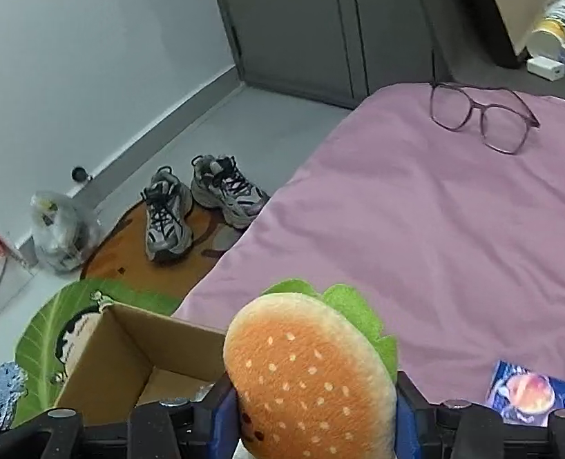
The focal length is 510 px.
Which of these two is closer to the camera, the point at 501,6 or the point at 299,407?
the point at 299,407

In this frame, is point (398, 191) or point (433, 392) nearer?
point (433, 392)

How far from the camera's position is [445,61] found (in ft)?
2.221

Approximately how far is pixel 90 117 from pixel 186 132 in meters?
0.333

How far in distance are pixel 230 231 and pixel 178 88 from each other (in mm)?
580

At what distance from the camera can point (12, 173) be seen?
120.4cm

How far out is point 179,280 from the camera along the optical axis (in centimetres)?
113.6

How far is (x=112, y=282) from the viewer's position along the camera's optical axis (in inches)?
46.23

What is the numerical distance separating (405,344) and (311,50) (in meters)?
1.206

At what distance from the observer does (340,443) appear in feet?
0.357

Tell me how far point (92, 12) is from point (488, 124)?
110.0 centimetres

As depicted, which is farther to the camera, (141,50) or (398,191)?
(141,50)

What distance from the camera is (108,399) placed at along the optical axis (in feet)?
1.207

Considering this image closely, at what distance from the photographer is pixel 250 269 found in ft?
1.587

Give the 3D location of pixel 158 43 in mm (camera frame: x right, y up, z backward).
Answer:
(-366, 544, -1416)

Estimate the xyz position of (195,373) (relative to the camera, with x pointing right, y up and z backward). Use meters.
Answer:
(-0.069, -0.113, -0.394)

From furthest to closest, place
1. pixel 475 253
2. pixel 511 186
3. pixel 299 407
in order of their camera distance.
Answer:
pixel 511 186 → pixel 475 253 → pixel 299 407

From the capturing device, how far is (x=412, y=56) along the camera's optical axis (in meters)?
1.227

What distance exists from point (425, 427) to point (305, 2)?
4.586 feet

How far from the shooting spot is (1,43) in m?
1.058

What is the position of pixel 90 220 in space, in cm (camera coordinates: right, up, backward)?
(-49.2, 2.7, -126.0)

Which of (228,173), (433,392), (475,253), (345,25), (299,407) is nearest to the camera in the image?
(299,407)

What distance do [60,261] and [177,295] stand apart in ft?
1.135
